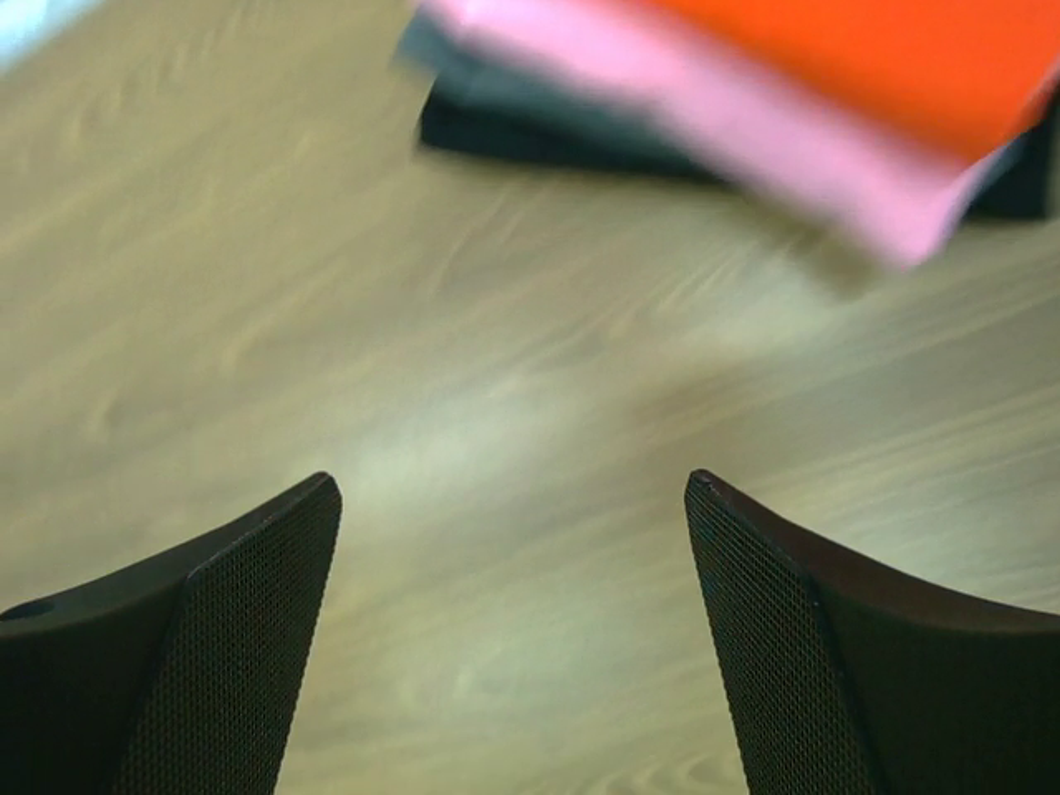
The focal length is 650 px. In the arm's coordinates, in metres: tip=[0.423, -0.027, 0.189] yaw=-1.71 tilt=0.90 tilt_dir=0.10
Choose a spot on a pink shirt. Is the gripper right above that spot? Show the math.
Pink shirt: at (741, 116)
Spot straight below the gripper: (621, 440)
Gap right in the picture ≈ 0.055 m
Gap up in the picture ≈ 0.113 m
Picture right, in the arm's axes = (cos(yaw), sin(yaw)) = (cos(-1.71), sin(-1.71)) = (-0.139, -0.990)
Picture up, in the arm's axes = (-sin(yaw), cos(yaw)) = (0.990, -0.139)
Move = gap right × picture right + gap up × picture up = 0.055 × (-0.139, -0.990) + 0.113 × (0.990, -0.139) = (0.104, -0.070) m
New position = tip + move = (0.423, -0.027) + (0.104, -0.070) = (0.527, -0.097) m
Distance to move = √(0.104² + (-0.070)²) = 0.125 m
Lined up (within 0.02 m)? 0.125 ≥ 0.02, so no
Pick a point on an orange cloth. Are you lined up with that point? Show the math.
Orange cloth: at (954, 73)
Spot straight below the gripper: (621, 440)
Gap right in the picture ≈ 0.113 m
Gap up in the picture ≈ 0.112 m
Picture right, in the arm's axes = (cos(yaw), sin(yaw)) = (cos(-1.71), sin(-1.71)) = (-0.139, -0.990)
Picture up, in the arm's axes = (-sin(yaw), cos(yaw)) = (0.990, -0.139)
Move = gap right × picture right + gap up × picture up = 0.113 × (-0.139, -0.990) + 0.112 × (0.990, -0.139) = (0.095, -0.127) m
New position = tip + move = (0.423, -0.027) + (0.095, -0.127) = (0.518, -0.154) m
Distance to move = √(0.095² + (-0.127)²) = 0.159 m
Lined up (within 0.02 m)? 0.159 ≥ 0.02, so no
